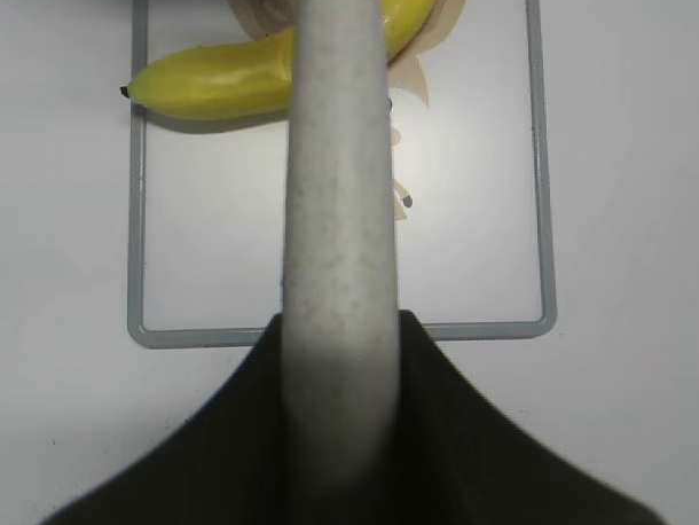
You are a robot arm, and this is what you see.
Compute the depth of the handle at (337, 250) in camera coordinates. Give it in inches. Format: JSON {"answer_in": 3.5}
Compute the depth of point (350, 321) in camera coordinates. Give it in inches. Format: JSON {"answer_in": 3.5}
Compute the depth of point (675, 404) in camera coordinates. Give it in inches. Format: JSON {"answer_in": 11.7}
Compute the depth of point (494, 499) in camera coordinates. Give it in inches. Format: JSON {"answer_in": 2.4}
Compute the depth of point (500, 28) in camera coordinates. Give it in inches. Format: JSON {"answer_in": 11.8}
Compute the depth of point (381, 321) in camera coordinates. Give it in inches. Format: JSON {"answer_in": 3.6}
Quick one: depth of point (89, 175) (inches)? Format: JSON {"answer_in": 11.5}
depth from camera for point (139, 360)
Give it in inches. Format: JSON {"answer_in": 11.4}
